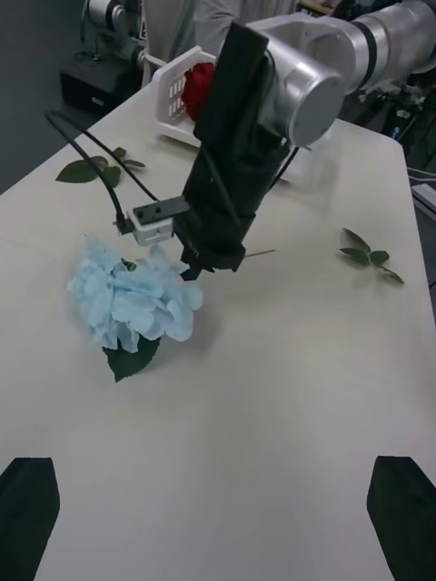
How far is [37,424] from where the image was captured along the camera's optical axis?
357 mm

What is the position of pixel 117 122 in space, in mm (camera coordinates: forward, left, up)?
(770, 214, 368)

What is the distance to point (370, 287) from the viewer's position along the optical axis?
604 millimetres

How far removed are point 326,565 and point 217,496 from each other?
11.9 cm

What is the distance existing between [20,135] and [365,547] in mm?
2274

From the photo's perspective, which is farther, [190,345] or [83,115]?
[83,115]

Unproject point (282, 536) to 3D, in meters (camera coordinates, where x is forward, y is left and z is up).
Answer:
(0.341, -0.065, -0.239)

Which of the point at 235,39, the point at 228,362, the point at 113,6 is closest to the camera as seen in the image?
the point at 235,39

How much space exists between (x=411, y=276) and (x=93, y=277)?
555mm

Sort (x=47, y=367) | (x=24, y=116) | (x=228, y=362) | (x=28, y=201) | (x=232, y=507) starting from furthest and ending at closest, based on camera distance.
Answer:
(x=24, y=116) → (x=28, y=201) → (x=228, y=362) → (x=47, y=367) → (x=232, y=507)

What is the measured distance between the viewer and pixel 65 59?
261.6 centimetres

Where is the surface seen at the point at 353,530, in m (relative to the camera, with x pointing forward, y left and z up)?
(0.358, -0.140, -0.245)

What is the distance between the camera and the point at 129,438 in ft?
1.207

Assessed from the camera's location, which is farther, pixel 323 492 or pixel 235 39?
pixel 323 492

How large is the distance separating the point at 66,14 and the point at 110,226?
12.188 feet

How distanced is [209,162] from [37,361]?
28.6 centimetres

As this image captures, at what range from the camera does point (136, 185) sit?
640 millimetres

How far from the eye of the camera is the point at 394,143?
1045 millimetres

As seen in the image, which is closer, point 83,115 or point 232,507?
point 232,507

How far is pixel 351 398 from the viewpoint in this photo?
0.456 metres

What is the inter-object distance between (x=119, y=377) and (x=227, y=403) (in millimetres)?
128

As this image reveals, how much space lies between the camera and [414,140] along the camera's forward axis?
1241 millimetres

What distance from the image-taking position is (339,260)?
24.87 inches
